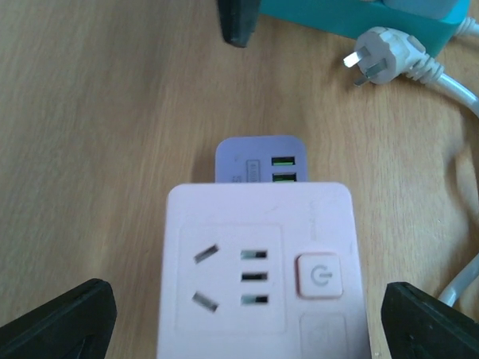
If the white adapter at (x=262, y=290) gets picked up only if it is not farther from the camera than the white plug at (x=388, y=53), does the white adapter at (x=262, y=290) get picked up? yes
Tallying items from right to left across the image, does the white adapter at (x=262, y=290) get tallied before the white plug at (x=388, y=53)? no
With x counting up from the image's left edge, would assigning the white plug at (x=388, y=53)'s x to the white adapter at (x=262, y=290) by mistake give an x that is too large or too small? too large
